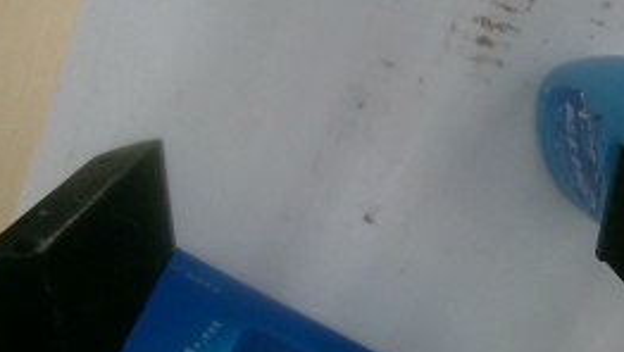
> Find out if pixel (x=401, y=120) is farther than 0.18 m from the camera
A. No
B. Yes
B
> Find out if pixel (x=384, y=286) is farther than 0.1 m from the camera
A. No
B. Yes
B
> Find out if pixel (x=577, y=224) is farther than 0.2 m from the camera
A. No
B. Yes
B
